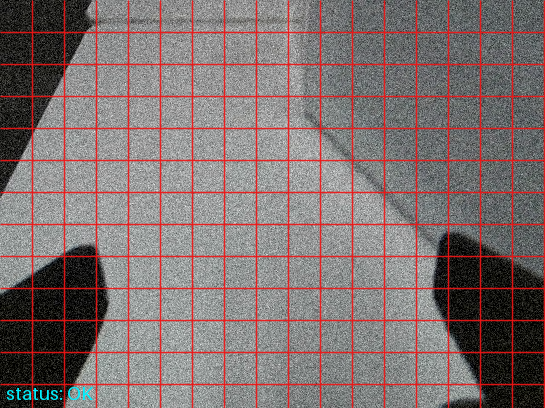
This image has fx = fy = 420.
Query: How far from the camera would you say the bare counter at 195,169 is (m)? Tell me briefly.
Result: Looks like 0.487 m.
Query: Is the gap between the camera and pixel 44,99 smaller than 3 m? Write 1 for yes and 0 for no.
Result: 1
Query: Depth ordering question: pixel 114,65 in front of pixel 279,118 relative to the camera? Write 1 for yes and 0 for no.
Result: 0
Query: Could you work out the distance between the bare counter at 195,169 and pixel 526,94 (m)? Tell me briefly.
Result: roughly 0.335 m
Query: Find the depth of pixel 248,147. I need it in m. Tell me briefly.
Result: Approximately 0.510 m.
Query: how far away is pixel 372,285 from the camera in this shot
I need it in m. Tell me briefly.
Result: Close to 0.387 m.
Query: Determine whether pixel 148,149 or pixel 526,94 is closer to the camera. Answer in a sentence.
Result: That would be pixel 526,94.
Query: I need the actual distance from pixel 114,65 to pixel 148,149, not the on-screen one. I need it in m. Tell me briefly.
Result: Somewhere around 0.196 m.
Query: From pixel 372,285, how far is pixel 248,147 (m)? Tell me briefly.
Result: Just about 0.222 m.
